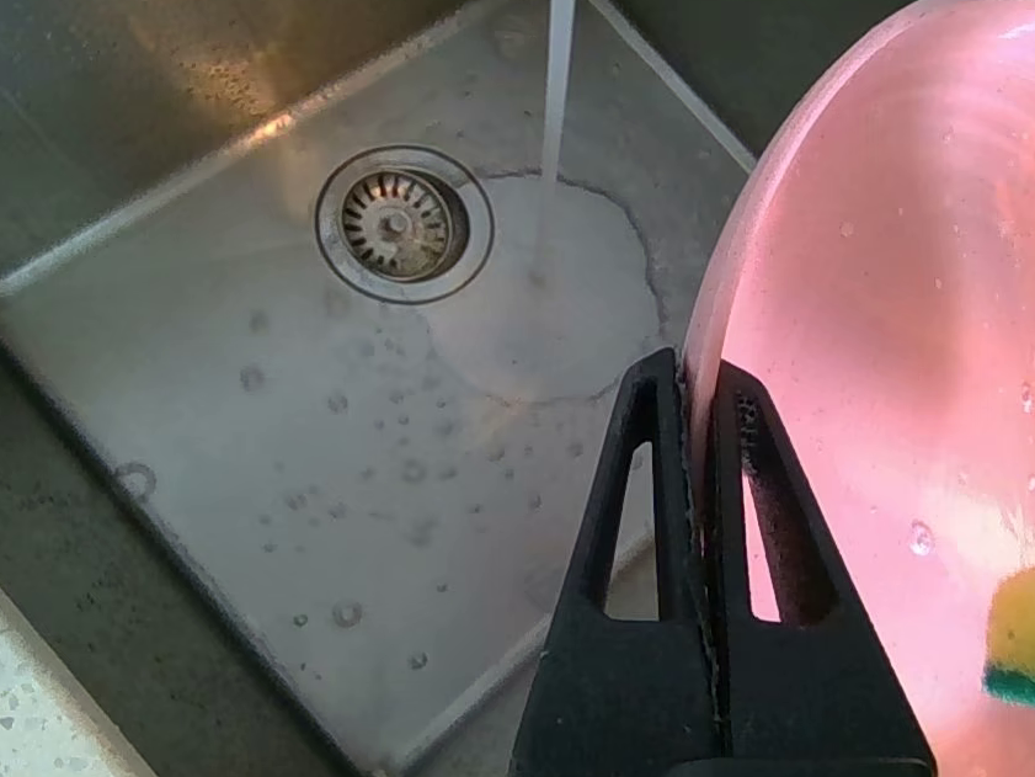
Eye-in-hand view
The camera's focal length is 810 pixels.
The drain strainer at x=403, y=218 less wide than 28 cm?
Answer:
Yes
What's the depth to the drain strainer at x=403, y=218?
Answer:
Approximately 55.2 cm.
